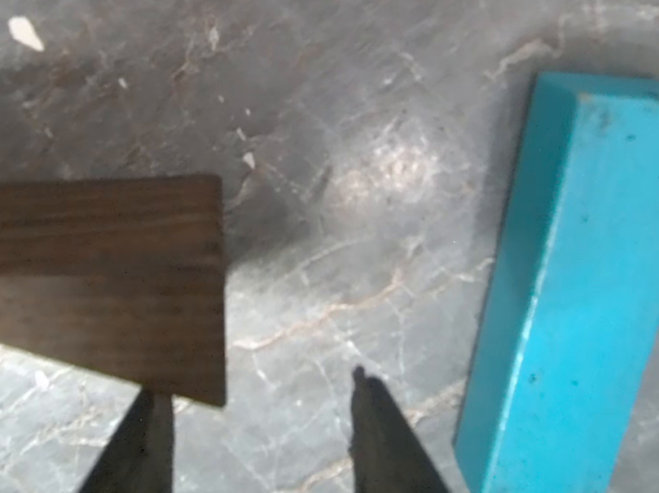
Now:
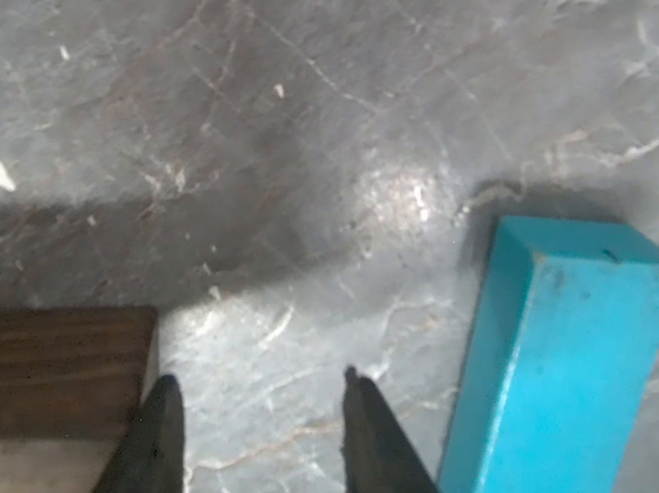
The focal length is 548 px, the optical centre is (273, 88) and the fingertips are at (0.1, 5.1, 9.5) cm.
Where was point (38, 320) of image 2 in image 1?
[101, 185]
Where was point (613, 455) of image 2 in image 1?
[654, 310]
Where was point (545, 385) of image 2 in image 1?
[589, 234]
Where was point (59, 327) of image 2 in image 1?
[126, 190]
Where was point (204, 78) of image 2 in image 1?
out of view
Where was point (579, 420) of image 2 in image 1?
[621, 272]
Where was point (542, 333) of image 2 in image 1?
[587, 179]
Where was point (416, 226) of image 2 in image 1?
[454, 86]
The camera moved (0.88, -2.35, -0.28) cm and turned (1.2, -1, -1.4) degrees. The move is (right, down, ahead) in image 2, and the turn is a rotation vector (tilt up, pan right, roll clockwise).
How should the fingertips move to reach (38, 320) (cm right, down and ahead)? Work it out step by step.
Match in image 1: (101, 185)
Lens distortion: small
With the camera's turn undone = (101, 185) rotated by (-1.2, 1, 1.4) degrees = (108, 192)
Disparity in y = 192 - 320 = -128 px
Pixels from centre = 192 - 88 = 104 px
Depth = (focal length * move down - pixels from centre * move ahead) / disparity = (548 * (-2.35) - 104 * (-0.28)) / (-128) = (-1287.8 - (-29.12)) / (-128) = -1258.68 / (-128) = 9.8 cm
Right of the camera: about -4.2 cm
Down from the camera: about 3.9 cm
Offset = (right, down, depth) - fingertips = (-4.2, 3.9, 9.8) - (0.1, 5.1, 9.5) = (-4.3, -1.2, 0.3) cm
Between the fingers? maybe
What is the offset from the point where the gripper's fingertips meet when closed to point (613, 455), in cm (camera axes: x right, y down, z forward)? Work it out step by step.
Match in image 1: (654, 310)
Lens distortion: small
With the camera's turn undone = (654, 310) rotated by (-1.2, 1, 1.4) degrees = (666, 336)
Disparity in y = 336 - 455 = -119 px
Pixels from centre = 336 - 88 = 248 px
Depth = (focal length * move down - pixels from centre * move ahead) / disparity = (548 * (-2.35) - 248 * (-0.28)) / (-119) = (-1287.8 - (-69.44)) / (-119) = -1218.36 / (-119) = 10.2 cm
Right of the camera: about 6.3 cm
Down from the camera: about 6.3 cm
Offset = (right, down, depth) - fingertips = (6.3, 6.3, 10.2) - (0.1, 5.1, 9.5) = (6.2, 1.2, 0.7) cm
Between the fingers? no
